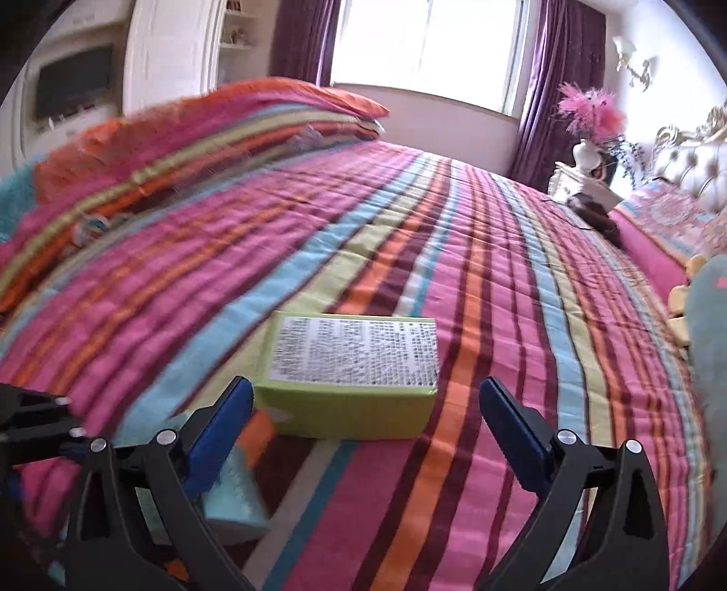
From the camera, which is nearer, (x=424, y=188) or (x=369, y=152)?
(x=424, y=188)

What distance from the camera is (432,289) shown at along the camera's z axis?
0.992 ft

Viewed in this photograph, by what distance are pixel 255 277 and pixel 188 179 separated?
0.282m

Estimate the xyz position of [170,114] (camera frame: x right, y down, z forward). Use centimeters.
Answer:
(-35.2, -34.1, 32.6)

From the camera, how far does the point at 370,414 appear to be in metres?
0.138

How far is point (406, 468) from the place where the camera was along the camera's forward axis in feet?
0.502

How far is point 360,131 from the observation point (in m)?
0.877

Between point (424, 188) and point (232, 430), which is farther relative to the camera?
point (424, 188)

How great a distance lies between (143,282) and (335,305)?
8.08 inches

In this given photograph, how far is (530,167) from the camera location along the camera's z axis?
1.675 metres

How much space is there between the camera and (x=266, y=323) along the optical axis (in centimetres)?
22.1

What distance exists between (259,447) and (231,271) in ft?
0.594

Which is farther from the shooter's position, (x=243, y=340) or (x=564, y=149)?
(x=564, y=149)

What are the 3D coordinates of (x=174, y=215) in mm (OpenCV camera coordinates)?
(-277, -127, 324)

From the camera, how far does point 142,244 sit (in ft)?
0.868

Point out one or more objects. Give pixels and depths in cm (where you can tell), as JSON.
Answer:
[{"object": "green carton", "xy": [350, 377], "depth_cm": 13.2}, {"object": "folded striped duvet", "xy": [181, 159], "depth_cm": 34.8}, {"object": "teal carton", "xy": [236, 490]}]

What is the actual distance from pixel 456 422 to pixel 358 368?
10.1 cm

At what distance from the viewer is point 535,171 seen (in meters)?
1.674
